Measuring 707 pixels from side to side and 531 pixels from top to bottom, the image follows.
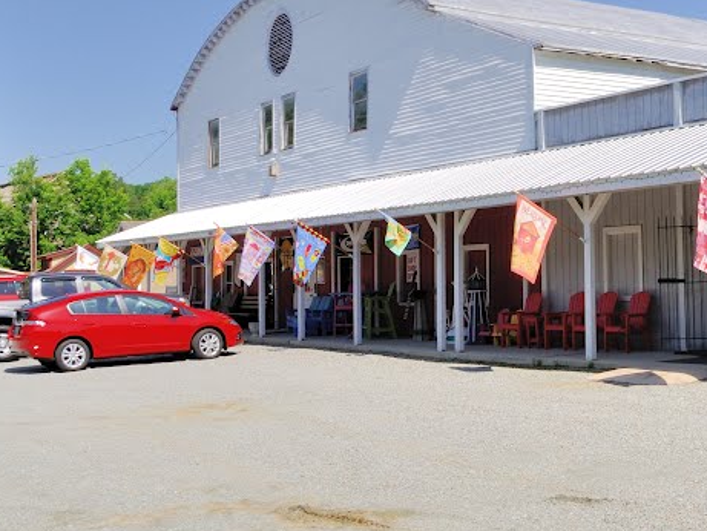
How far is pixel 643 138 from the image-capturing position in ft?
65.7

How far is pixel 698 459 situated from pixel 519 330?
1264 cm

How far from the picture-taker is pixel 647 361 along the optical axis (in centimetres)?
1797

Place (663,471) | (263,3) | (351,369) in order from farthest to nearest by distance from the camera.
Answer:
(263,3), (351,369), (663,471)

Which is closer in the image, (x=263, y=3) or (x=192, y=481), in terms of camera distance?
(x=192, y=481)

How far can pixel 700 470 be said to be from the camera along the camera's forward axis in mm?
8999

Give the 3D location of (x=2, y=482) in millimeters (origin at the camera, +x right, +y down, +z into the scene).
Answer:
(-2556, 1583, 9787)

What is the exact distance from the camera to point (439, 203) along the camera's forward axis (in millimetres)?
21239

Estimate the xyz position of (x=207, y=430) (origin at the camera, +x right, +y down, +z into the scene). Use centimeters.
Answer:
(-137, 157, 1243)

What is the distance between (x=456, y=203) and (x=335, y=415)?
8.03m

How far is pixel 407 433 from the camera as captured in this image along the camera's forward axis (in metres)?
11.7

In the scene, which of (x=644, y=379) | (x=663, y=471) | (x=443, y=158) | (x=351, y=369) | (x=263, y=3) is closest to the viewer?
(x=663, y=471)

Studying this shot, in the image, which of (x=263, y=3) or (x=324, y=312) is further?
(x=263, y=3)

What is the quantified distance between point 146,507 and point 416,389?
25.4 feet

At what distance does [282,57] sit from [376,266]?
7829 millimetres

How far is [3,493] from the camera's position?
30.5ft

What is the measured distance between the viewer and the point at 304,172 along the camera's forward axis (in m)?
32.6

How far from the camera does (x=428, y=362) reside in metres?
20.4

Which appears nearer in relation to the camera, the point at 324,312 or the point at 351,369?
the point at 351,369

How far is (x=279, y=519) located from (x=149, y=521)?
802 mm

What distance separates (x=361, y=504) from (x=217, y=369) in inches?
473

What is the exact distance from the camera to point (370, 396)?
15.1 meters

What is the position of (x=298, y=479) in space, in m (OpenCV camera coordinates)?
(-0.38, 1.55, 9.37)
